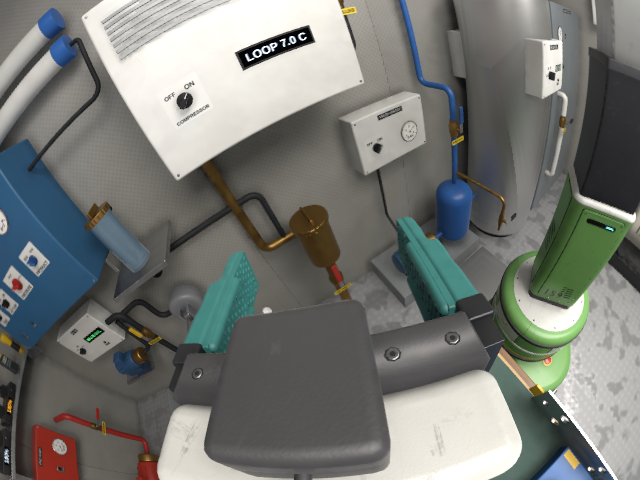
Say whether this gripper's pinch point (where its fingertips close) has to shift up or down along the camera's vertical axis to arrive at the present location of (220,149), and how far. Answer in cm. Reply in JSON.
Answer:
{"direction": "up", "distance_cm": 22.5}

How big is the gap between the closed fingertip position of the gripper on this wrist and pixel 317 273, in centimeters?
119.9

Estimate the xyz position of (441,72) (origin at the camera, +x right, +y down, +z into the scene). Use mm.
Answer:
(590, -814, 948)

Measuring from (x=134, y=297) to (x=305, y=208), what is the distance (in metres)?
0.870

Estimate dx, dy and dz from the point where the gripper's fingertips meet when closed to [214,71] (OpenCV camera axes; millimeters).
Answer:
(-232, -377, 278)

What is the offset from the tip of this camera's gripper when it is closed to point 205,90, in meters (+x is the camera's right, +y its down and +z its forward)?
(-0.254, -0.338, 0.295)

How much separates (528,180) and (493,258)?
52.2cm

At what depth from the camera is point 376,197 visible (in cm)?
122.3

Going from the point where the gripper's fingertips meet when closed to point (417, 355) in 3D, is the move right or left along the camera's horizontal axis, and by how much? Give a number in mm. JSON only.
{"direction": "right", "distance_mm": 24}

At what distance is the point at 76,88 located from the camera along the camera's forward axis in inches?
16.37

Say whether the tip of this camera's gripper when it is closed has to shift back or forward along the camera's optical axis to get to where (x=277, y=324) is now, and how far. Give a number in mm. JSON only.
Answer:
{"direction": "back", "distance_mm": 105}

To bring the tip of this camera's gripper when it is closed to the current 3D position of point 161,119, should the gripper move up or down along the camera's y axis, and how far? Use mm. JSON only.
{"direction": "up", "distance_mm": 275}

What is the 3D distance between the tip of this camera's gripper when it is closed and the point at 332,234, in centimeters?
74.2

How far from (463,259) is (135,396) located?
8.097ft

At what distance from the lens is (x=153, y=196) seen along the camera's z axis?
0.751 meters

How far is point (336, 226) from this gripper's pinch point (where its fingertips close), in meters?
1.062

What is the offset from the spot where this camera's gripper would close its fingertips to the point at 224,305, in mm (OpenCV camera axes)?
(-47, 23, -45)

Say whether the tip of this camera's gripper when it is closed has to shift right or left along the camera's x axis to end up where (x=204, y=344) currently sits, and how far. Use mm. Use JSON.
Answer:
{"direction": "left", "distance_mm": 50}

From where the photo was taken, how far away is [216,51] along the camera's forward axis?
16.16 inches

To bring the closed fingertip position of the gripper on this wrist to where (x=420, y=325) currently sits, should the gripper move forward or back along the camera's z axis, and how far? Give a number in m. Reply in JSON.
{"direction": "back", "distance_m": 0.090}
